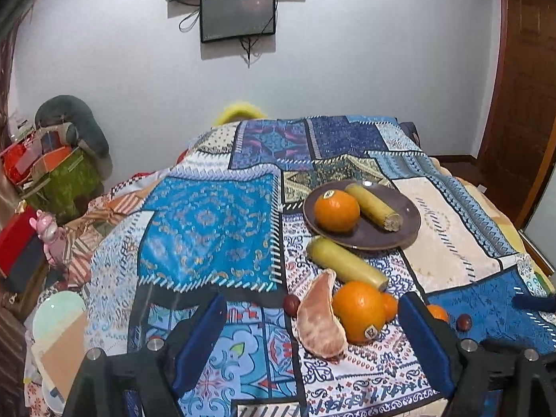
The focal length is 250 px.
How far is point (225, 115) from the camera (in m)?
1.216
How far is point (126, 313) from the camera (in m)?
0.241
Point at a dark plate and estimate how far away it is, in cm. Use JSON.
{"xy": [366, 236], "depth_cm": 36.3}
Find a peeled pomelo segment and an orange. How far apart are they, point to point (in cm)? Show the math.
Peeled pomelo segment: pixel (322, 335), depth ≈ 21.7 cm
Orange: pixel (337, 211), depth ≈ 33.5 cm
Difference across the image ≈ 12.7 cm
Depth difference = 33.5 - 21.7 = 11.8 cm
Distance = sqrt(difference across the image^2 + depth difference^2) = sqrt(12.7^2 + 11.8^2) = 17.3 cm
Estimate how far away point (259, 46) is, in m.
1.035
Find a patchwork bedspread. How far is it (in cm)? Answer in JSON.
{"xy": [276, 416], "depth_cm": 17.0}
